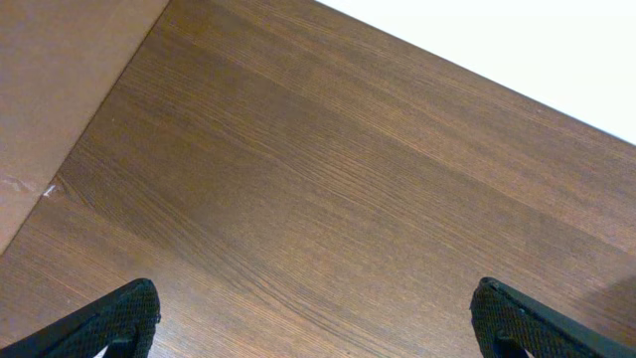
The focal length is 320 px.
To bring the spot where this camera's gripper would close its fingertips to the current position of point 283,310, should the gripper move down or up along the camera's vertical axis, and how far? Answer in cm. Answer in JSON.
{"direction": "down", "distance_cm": 13.4}

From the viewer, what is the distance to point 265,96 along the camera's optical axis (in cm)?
46.7

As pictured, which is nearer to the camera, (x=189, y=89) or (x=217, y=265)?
(x=217, y=265)

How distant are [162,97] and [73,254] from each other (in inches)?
9.59

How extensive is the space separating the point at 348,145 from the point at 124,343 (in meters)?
0.39

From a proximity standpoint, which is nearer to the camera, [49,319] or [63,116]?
[49,319]

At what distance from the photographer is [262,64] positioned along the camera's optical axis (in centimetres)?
47.6

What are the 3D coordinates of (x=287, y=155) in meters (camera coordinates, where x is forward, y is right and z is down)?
(0.451, -0.044, -0.034)

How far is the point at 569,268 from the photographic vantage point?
1.395 ft

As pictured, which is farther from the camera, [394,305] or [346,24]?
[346,24]

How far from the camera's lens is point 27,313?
1.357 ft

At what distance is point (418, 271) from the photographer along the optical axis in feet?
1.39

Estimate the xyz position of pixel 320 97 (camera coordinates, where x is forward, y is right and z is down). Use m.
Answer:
(0.467, 0.002, -0.118)

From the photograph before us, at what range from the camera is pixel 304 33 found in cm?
48.5

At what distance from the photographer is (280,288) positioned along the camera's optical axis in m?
0.42

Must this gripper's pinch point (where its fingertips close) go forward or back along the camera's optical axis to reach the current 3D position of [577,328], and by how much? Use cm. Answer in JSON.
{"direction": "back", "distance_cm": 3.1}

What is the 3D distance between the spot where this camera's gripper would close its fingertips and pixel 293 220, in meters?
0.34

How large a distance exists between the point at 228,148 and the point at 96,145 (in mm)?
187

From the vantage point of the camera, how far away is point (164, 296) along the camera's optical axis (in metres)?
0.42

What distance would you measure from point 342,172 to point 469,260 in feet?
0.67

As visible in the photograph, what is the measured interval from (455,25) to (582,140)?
0.25m

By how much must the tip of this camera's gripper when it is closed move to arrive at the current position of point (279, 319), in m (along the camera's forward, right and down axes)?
(0.317, -0.050, 0.145)

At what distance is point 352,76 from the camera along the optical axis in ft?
1.55

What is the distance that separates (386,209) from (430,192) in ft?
0.22

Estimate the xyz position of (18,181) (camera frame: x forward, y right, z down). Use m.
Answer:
(0.444, -0.418, 0.002)
